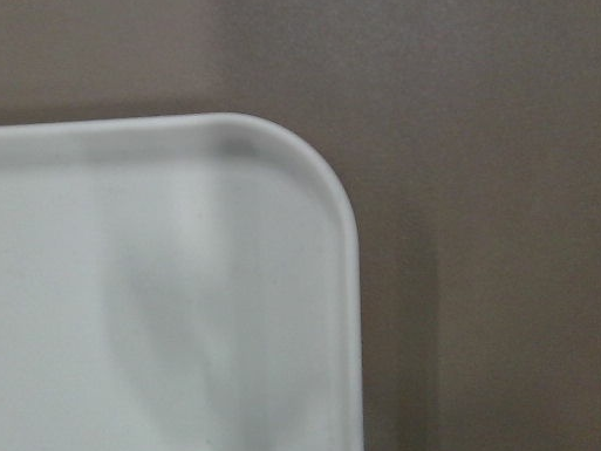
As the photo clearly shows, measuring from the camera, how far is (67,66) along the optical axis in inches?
6.11

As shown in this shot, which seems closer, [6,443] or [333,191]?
[333,191]

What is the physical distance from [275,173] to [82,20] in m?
0.072

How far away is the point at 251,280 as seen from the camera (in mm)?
150

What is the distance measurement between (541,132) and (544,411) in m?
0.073

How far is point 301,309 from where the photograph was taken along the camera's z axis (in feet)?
0.487

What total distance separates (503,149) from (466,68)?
0.022 meters

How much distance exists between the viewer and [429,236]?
144 millimetres

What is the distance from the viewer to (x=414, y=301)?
0.146 m

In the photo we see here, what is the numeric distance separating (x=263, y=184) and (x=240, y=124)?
1.7cm

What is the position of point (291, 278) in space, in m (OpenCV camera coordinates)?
(-0.003, 0.014, 0.148)

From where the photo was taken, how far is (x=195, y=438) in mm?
157

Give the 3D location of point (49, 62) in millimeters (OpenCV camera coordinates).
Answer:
(-73, -48, 156)

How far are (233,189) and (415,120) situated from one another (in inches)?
2.03

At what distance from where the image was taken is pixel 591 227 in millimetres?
138

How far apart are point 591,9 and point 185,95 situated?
0.105 meters

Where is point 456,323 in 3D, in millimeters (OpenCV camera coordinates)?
(41, 26, 145)

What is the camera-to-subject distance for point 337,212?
0.461ft

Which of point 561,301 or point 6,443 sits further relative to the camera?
point 6,443

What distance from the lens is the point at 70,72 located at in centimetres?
15.5
